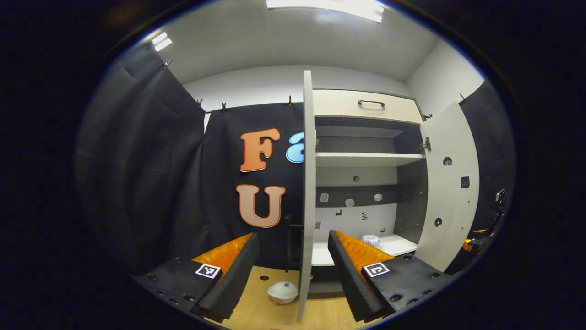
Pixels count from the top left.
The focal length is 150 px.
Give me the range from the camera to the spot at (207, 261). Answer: About 0.072 m from the camera.
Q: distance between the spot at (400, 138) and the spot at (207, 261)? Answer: My estimate is 0.889 m.
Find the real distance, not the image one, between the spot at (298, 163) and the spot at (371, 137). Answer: Roughly 0.476 m.
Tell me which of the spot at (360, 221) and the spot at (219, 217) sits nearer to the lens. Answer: The nearer one is the spot at (360, 221).
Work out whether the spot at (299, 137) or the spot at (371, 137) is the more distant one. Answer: Probably the spot at (299, 137).
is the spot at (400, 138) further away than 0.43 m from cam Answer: Yes
